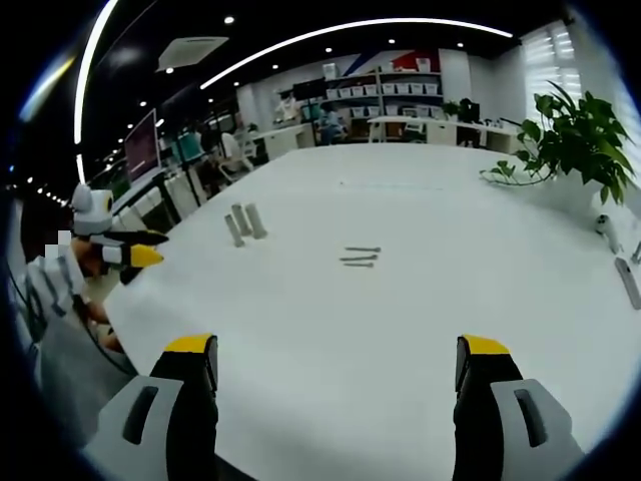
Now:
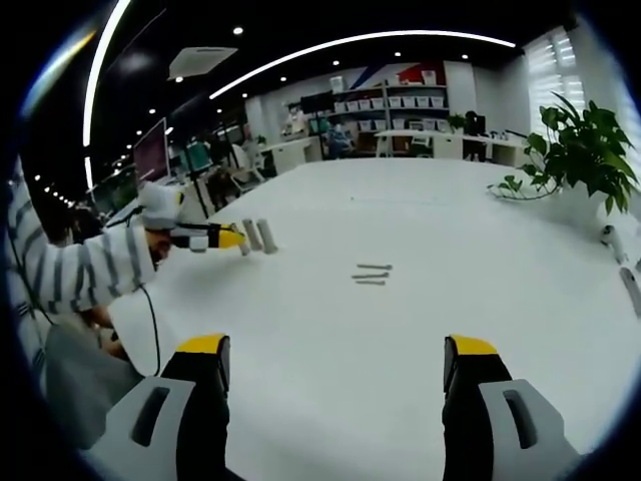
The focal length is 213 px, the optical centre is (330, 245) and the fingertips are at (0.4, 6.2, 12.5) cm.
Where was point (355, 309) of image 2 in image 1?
[343, 292]
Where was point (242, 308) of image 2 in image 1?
[232, 294]
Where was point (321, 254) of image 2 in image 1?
[309, 237]
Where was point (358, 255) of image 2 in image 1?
[347, 238]
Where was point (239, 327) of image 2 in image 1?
[229, 313]
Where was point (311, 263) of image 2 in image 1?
[300, 246]
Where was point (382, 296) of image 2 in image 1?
[370, 279]
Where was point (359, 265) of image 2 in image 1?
[347, 247]
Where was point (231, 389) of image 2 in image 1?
[219, 388]
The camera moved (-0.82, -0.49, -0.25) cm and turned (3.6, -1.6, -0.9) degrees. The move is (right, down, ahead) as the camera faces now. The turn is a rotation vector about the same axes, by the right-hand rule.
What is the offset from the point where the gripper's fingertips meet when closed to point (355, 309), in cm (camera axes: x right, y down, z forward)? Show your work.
Same point in image 1: (343, 292)
Lens distortion: small
Without the rotation = (343, 292) rotated by (-3.6, 1.6, 0.9) degrees = (348, 307)
Parallax in x = 348 - 355 = -7 px, too small to triangulate
Depth by eye ~ 25.0 cm
Right of the camera ~ 3.1 cm
Down from the camera ~ 7.8 cm
From the fingertips = (right, down, depth) - fingertips = (3.1, 7.8, 25.0) - (0.4, 6.2, 12.5) = (2.7, 1.6, 12.5) cm
Between the fingers? no
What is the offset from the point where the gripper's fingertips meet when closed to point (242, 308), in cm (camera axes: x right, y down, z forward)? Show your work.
Same point in image 1: (232, 294)
Lens distortion: small
Without the rotation = (232, 294) rotated by (-3.6, 1.6, 0.9) degrees = (237, 306)
Parallax in x = 237 - 242 = -5 px, too small to triangulate
Depth by eye ~ 27.8 cm
Right of the camera ~ -12.5 cm
Down from the camera ~ 9.0 cm
From the fingertips = (right, down, depth) - fingertips = (-12.5, 9.0, 27.8) - (0.4, 6.2, 12.5) = (-12.9, 2.8, 15.3) cm
Between the fingers? no
